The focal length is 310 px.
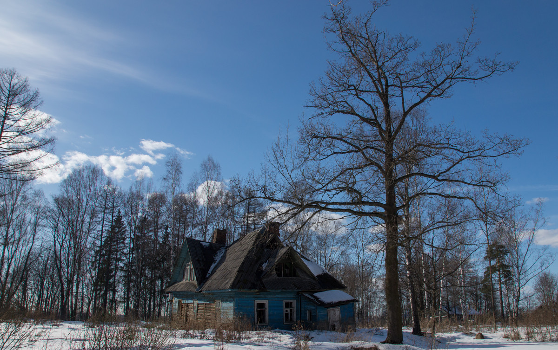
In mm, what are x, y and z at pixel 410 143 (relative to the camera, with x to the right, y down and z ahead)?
(4636, -1124, 11078)

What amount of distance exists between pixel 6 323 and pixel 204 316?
15.5 metres

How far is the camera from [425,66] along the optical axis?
37.4 feet

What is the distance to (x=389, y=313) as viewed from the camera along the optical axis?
10727 millimetres

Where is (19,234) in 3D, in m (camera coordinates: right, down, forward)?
(-22.71, 5.23, 27.50)

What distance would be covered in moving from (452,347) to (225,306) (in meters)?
11.4

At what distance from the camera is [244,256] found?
1892 cm

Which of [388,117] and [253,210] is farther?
[253,210]

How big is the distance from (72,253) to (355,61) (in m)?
31.0

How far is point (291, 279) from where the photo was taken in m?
19.0

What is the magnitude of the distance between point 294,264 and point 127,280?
22.6 metres

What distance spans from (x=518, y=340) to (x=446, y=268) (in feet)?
16.3

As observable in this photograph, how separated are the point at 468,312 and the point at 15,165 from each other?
5866 cm

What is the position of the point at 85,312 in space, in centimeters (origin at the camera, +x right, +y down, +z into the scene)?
(-2160, 1532, 3500)

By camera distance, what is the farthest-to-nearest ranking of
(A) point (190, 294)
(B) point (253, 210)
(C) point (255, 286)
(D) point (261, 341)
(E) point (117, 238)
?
(E) point (117, 238) → (B) point (253, 210) → (A) point (190, 294) → (C) point (255, 286) → (D) point (261, 341)

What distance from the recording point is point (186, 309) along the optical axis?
22.1 metres

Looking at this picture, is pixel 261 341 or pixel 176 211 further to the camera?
pixel 176 211

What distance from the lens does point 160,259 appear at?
32.5m

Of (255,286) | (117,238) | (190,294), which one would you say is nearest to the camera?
(255,286)

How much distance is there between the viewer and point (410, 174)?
10.5m

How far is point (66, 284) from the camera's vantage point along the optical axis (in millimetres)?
30281

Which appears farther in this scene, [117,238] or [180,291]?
[117,238]

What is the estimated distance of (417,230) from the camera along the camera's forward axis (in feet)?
39.1
